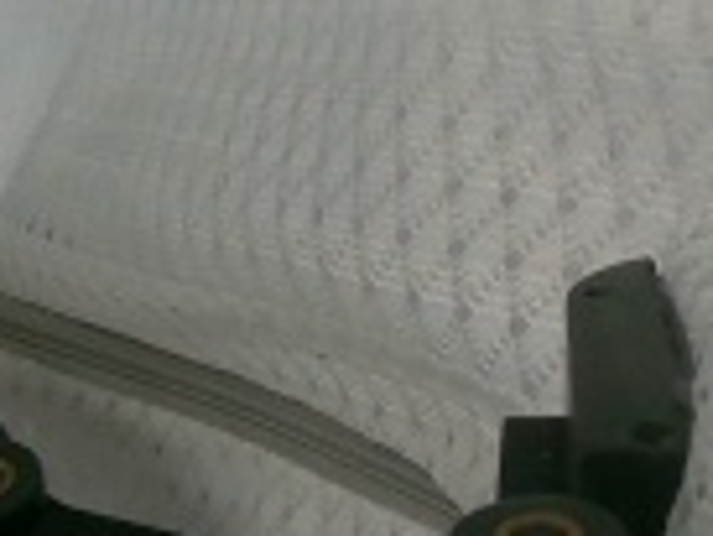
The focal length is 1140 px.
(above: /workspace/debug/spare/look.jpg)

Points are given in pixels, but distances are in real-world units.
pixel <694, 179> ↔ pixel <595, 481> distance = 6 centimeters
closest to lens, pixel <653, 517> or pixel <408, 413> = Pixel <653, 517>
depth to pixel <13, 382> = 23 centimeters
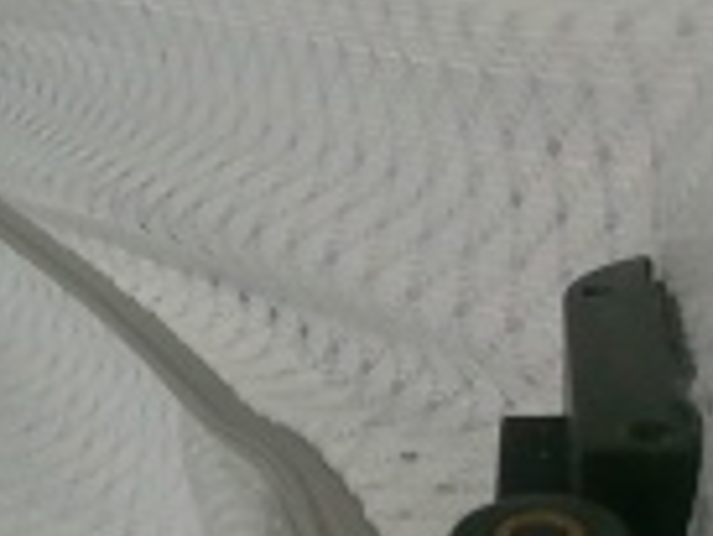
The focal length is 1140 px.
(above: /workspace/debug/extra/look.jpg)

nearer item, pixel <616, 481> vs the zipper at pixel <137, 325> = Pixel <616, 481>
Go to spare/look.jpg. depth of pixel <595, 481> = 8 centimeters
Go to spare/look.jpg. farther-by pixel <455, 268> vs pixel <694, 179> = 3 centimeters
